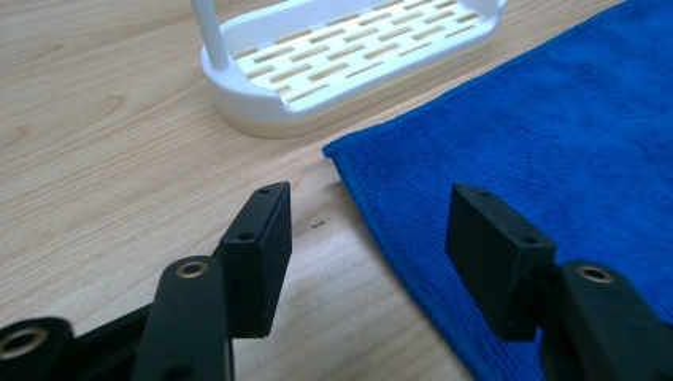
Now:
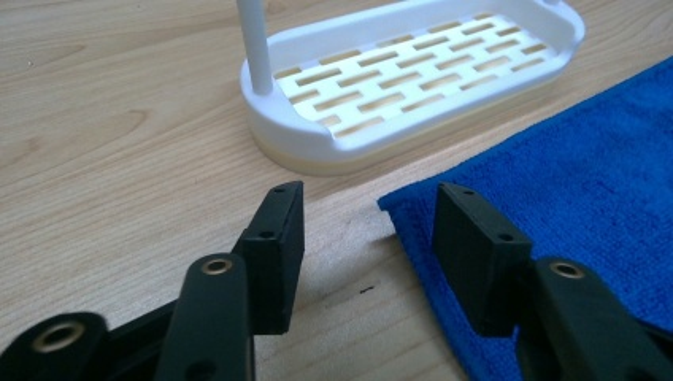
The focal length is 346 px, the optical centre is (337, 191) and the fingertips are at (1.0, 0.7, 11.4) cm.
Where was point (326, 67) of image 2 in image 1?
[280, 46]
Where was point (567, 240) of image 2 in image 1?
[490, 174]
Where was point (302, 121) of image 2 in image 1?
[255, 88]
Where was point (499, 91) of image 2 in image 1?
[432, 54]
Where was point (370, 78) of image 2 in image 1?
[319, 52]
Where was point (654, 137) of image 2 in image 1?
[572, 86]
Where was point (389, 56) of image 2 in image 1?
[337, 33]
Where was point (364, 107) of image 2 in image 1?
[313, 77]
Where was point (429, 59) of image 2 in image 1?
[372, 33]
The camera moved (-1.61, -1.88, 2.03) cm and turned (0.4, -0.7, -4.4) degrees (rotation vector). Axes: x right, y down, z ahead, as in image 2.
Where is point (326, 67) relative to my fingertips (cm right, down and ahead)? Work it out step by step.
Match in image 1: (280, 46)
Lens distortion: small
Without the rotation = (280, 46) rotated by (-0.4, 0.7, 4.4) degrees = (296, 45)
Disparity in x = 296 − 326 = -30 px
Pixels from centre = 296 − 337 = -41 px
Depth = (focal length × move right − pixels from centre × move ahead) / disparity = (346 × (-1.61) − (-41) × 2.03) / (-30) = (-557.06 − (-83.23)) / (-30) = -473.83 / (-30) = 15.8 cm
Right of the camera = (x − centre x) × depth / focal length = (326 − 337) × 15.8 / 346 = -0.5 cm
Down from the camera = (y − centre y) × depth / focal length = (67 − 191) × 15.8 / 346 = -5.7 cm
From the fingertips = (right, down, depth) − fingertips = (-0.5, -5.7, 15.8) − (1.0, 0.7, 11.4) = (-1.5, -6.4, 4.4) cm
Would closing now pinch that exact spot? no
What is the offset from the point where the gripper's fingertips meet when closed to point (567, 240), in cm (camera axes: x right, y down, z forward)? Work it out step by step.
Match in image 1: (490, 174)
Lens distortion: small
Without the rotation = (490, 174) rotated by (-0.4, 0.7, 4.4) degrees = (496, 188)
Disparity in x = 496 − 567 = -71 px
Pixels from centre = 496 − 337 = 159 px
Depth = (focal length × move right − pixels from centre × move ahead) / disparity = (346 × (-1.61) − 159 × 2.03) / (-71) = (-557.06 − 322.77) / (-71) = -879.83 / (-71) = 12.4 cm
Right of the camera = (x − centre x) × depth / focal length = (567 − 337) × 12.4 / 346 = 8.2 cm
Down from the camera = (y − centre y) × depth / focal length = (240 − 191) × 12.4 / 346 = 1.8 cm
From the fingertips = (right, down, depth) − fingertips = (8.2, 1.8, 12.4) − (1.0, 0.7, 11.4) = (7.2, 1.1, 1.0) cm
Would closing now pinch that exact spot? no
